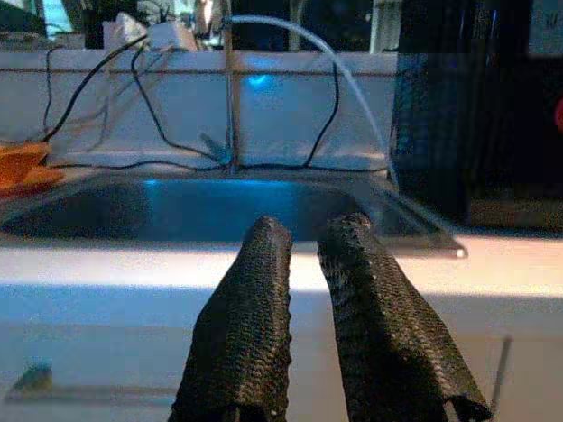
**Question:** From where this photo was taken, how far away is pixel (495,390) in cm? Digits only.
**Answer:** 25.7

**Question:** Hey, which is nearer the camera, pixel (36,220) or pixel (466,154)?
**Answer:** pixel (466,154)

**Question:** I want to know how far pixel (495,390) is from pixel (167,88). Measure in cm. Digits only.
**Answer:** 68.6

